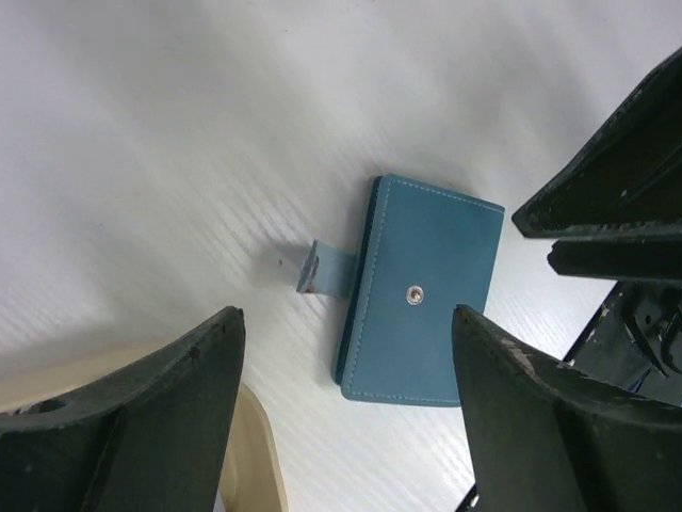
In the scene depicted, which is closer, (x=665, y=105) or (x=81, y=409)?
(x=81, y=409)

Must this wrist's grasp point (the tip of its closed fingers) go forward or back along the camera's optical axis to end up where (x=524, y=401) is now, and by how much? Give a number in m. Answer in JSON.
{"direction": "back", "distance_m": 0.068}

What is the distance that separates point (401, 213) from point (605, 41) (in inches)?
8.36

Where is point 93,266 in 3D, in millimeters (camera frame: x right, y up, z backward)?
(-95, -4, -178)

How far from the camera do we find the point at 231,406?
127mm

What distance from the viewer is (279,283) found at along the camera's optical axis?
209 mm

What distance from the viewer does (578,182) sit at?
0.166m

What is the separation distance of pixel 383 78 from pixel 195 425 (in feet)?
0.616

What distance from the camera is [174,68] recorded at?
188 mm

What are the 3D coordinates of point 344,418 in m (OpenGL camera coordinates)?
(0.002, -0.079, -0.224)

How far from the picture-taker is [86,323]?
177mm

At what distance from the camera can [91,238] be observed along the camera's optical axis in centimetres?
17.7

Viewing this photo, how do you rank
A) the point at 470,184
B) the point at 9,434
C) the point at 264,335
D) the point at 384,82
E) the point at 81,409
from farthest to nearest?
the point at 470,184 → the point at 384,82 → the point at 264,335 → the point at 81,409 → the point at 9,434

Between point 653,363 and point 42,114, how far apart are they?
38.5 cm

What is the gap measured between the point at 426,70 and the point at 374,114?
4.1 centimetres

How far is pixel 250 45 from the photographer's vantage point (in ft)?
0.660

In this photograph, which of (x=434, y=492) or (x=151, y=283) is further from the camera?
(x=434, y=492)

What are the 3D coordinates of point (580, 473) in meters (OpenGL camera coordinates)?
(0.033, -0.030, -0.062)

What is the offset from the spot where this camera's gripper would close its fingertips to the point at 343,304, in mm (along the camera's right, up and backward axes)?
(0, -4, -73)

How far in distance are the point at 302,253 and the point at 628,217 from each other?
13.0 centimetres

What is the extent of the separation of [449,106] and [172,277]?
0.166 m

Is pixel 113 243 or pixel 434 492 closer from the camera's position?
pixel 113 243

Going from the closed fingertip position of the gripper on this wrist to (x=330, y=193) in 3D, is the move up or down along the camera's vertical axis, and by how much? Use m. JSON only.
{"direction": "up", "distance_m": 0.049}

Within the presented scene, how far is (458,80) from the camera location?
0.249 meters

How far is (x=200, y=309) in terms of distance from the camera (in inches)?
7.67

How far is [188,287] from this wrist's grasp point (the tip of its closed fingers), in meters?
0.079

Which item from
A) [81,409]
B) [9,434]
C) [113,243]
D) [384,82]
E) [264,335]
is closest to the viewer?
[9,434]
